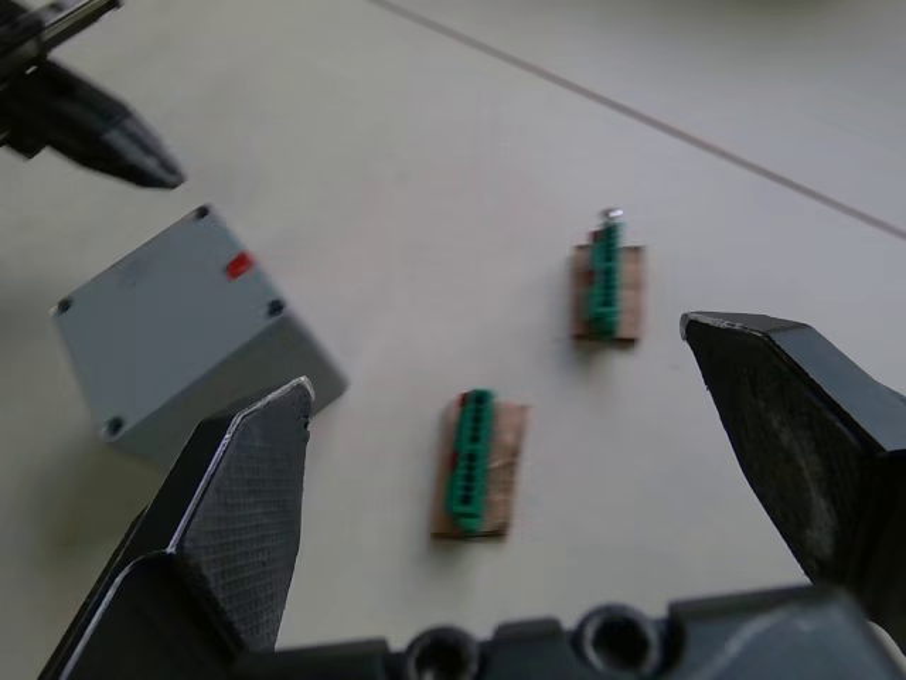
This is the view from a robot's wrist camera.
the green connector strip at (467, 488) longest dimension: 48 millimeters.
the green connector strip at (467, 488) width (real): 12 millimeters.
